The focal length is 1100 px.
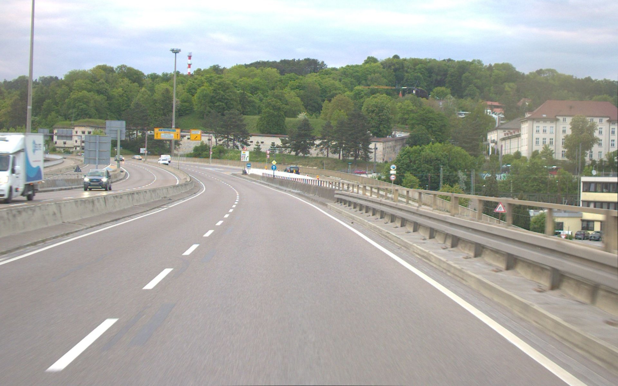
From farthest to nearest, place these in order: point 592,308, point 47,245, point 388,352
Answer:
point 47,245
point 592,308
point 388,352

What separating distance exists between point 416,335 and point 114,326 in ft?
9.94

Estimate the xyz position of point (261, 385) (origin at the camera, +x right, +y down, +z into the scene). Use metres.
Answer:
(-0.33, 1.42, 8.04)

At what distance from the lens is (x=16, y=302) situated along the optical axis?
13187 millimetres

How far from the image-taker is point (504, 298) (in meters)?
13.0

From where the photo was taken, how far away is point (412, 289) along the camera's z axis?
1482cm

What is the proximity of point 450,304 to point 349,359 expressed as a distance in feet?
13.5

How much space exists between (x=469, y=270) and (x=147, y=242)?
1030 cm

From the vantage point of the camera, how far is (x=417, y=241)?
22.3 m

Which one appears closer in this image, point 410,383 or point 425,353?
point 410,383

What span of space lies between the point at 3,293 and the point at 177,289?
2211mm

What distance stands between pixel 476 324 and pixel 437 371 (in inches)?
108

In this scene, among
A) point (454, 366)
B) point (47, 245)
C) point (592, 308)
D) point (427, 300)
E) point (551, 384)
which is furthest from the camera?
point (47, 245)

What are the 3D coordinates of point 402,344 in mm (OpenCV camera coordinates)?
(866, 1397, 9994)

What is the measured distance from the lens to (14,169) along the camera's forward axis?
47.3 metres

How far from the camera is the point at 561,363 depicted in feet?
29.6

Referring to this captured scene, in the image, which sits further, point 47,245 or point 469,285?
point 47,245

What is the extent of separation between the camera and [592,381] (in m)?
8.25

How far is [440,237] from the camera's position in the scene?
22.5 metres

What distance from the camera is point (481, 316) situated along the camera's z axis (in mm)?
11953

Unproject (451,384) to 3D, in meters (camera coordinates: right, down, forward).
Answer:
(1.06, 1.43, 8.09)

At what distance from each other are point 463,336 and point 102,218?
945 inches

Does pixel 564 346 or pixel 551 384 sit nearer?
pixel 551 384
